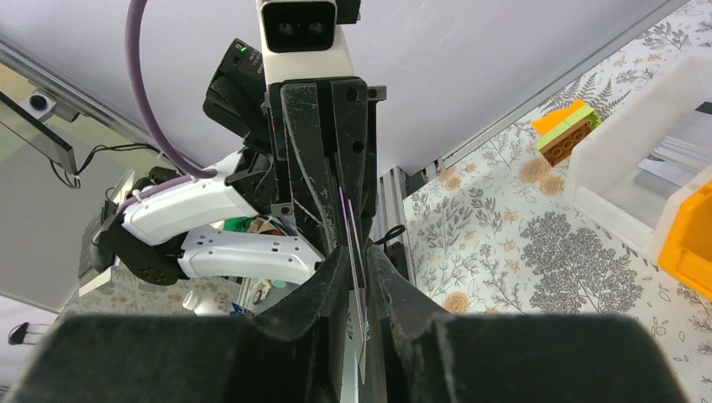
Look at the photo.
Input: How far does the surface at (547, 58) lie from the point of view of this shot?
Output: approx. 62.3 centimetres
Input: Need the camera-distance difference: the surface at (132, 212) minus the surface at (306, 216).
Output: approx. 18.1 centimetres
Input: So how much further back is the surface at (644, 99) than the surface at (692, 252), then?
Output: approx. 6.6 centimetres
Input: Length of the straight line joining the surface at (692, 252) and the surface at (113, 123)?
Output: approx. 85.3 centimetres
